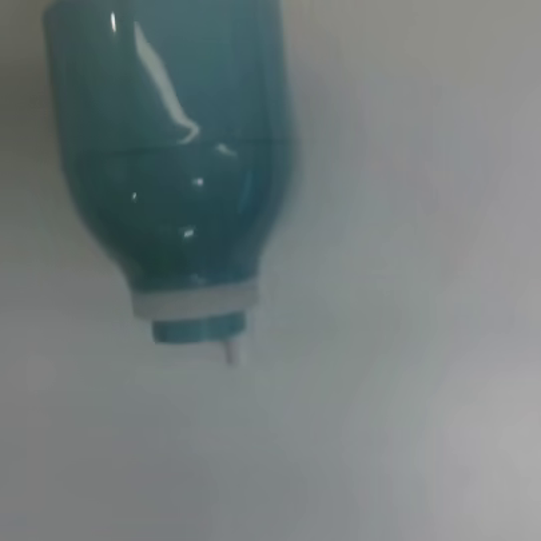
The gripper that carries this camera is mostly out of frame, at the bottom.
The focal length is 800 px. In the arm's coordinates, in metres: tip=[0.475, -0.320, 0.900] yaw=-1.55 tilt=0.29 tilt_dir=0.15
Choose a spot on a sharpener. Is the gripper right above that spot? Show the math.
Sharpener: at (178, 148)
Where the gripper would land: (309, 364)
Gap right in the picture ≈ -0.031 m
Gap up in the picture ≈ 0.065 m
Picture right, in the arm's axes = (cos(yaw), sin(yaw)) = (cos(-1.55), sin(-1.55)) = (0.021, -1.000)
Picture up, in the arm's axes = (-sin(yaw), cos(yaw)) = (1.000, 0.021)
Move = gap right × picture right + gap up × picture up = -0.031 × (0.021, -1.000) + 0.065 × (1.000, 0.021) = (0.064, 0.032) m
Target = tip + move = (0.475, -0.320) + (0.064, 0.032) = (0.539, -0.288) m
Distance to move = √(0.064² + 0.032²) = 0.072 m
Lined up (within 0.02 m)? 0.072 ≥ 0.02, so no
